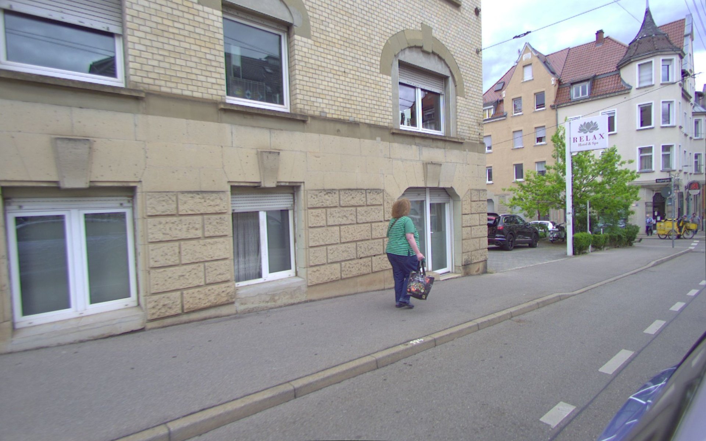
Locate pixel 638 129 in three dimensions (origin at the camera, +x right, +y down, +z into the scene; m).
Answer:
(22.97, -6.64, 28.93)

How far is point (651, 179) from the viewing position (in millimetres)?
28447

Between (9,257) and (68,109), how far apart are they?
64.4 inches

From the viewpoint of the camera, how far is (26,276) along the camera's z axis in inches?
159

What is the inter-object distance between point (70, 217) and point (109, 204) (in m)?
0.41

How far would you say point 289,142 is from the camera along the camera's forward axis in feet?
19.0

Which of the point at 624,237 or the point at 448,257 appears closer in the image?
the point at 448,257

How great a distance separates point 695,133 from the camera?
33.8 meters

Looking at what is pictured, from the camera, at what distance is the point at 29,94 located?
3788 mm

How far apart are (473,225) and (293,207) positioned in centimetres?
520

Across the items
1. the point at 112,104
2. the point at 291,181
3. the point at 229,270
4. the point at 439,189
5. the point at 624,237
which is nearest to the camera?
the point at 112,104

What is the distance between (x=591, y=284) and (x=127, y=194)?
30.6 ft

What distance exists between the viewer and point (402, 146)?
755 cm

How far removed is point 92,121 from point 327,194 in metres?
3.37

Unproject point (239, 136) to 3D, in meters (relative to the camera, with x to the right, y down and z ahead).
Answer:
(-1.57, -1.11, 5.24)

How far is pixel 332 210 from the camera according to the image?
6305 millimetres

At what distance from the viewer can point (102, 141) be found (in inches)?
166

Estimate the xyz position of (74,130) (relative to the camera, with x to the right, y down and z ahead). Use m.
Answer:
(-3.03, -0.92, 4.04)

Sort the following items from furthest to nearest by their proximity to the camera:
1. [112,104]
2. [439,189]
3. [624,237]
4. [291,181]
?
[624,237] > [439,189] > [291,181] > [112,104]

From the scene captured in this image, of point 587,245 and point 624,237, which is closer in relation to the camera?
point 587,245

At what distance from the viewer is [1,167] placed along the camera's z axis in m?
3.66

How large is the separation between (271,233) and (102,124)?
286cm

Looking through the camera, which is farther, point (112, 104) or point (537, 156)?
point (537, 156)
